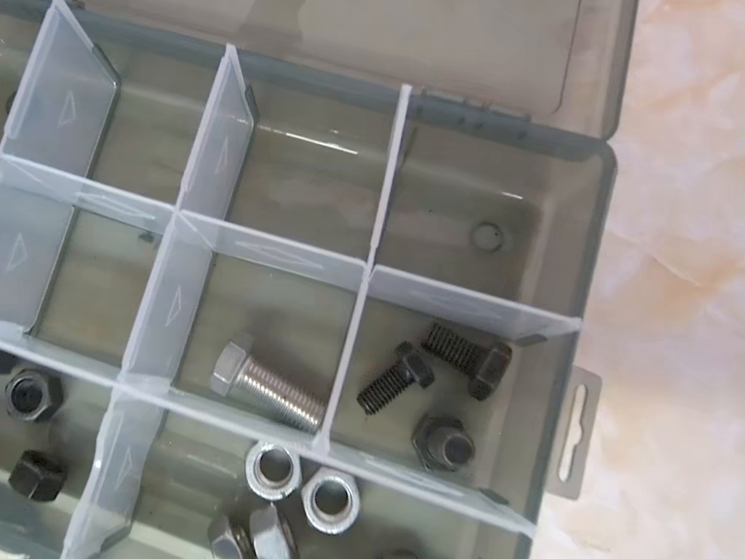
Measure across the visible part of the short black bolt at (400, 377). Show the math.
Physical size: about 3.3 cm
Opposite edges: (365, 413), (422, 356)
Apparent size = sqrt((422 - 365)^2 + (413 - 356)^2) = 81 px
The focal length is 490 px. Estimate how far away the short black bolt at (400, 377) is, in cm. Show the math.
Depth = focal length * physical size / apparent size = 490 * 3.3 / 81 = 20.0 cm
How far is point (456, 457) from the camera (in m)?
0.180
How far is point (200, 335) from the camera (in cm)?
22.9
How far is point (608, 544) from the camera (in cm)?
20.7
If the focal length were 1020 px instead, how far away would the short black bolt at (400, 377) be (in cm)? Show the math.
Depth = focal length * physical size / apparent size = 1020 * 3.3 / 81 = 41.6 cm
